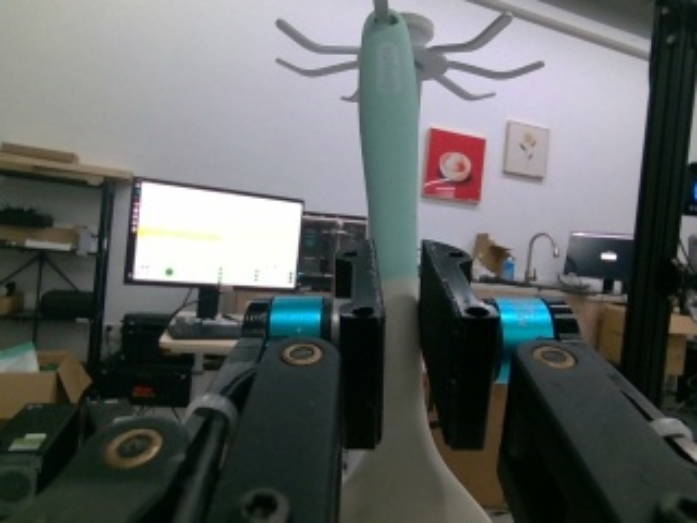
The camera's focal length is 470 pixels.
[INFO] line length pixel (62, 49) to the utensil seen at (393, 164): 3.26 m
[INFO] camera range to the utensil seen at (393, 164): 0.12 m
[INFO] shallower of pixel (384, 157) and pixel (563, 27): pixel (384, 157)
